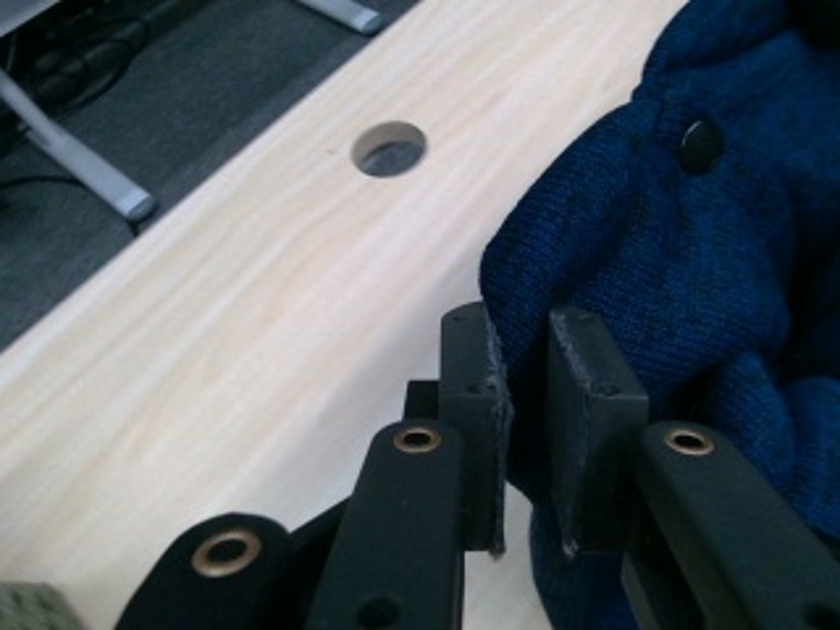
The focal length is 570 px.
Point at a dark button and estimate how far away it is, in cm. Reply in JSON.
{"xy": [702, 145], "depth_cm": 13.0}
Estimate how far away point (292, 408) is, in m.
0.29
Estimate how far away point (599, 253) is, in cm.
9.7
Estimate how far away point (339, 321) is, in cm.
31.4
